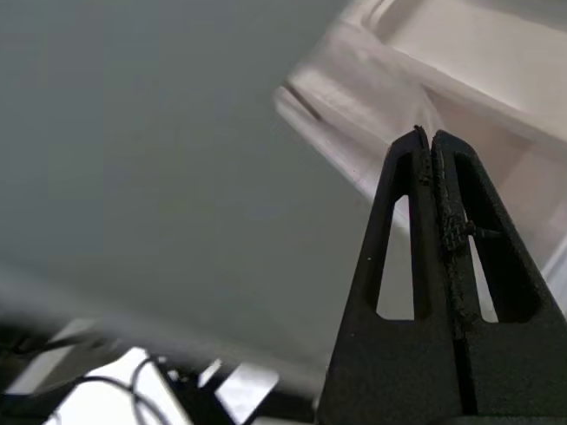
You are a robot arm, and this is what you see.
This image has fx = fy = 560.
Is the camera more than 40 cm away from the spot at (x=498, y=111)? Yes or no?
yes
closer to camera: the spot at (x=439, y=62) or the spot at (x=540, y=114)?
I'd say the spot at (x=540, y=114).
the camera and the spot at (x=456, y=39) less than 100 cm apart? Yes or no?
yes
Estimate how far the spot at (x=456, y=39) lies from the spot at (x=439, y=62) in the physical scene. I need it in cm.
About 3.4 cm, straight-line.
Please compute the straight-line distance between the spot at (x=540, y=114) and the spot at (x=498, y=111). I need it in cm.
They're about 4.4 cm apart.
